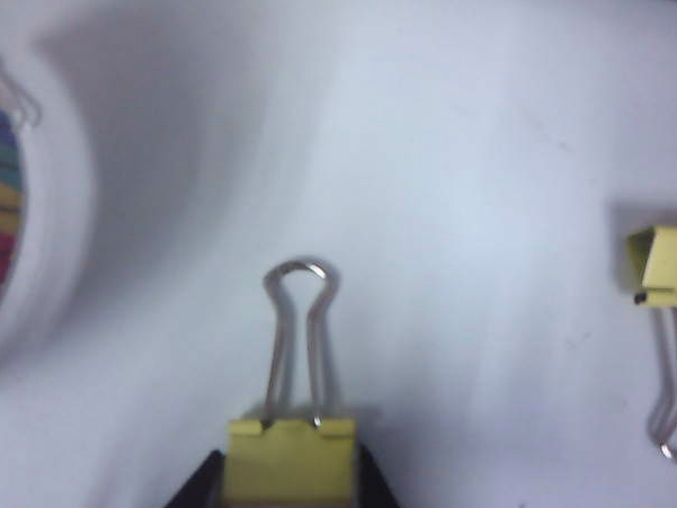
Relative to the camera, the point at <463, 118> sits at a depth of 4.2 inches.
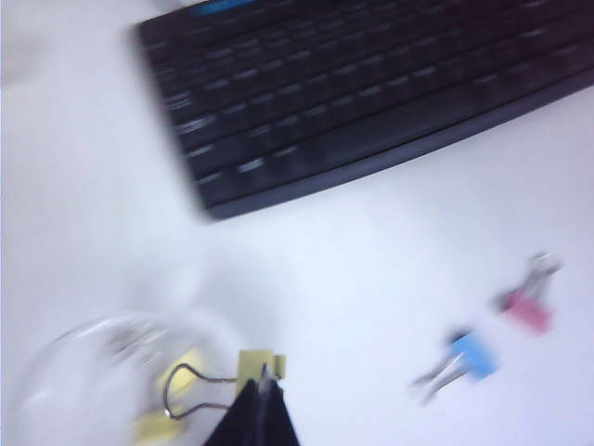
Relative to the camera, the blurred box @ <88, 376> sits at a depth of 10.0 inches.
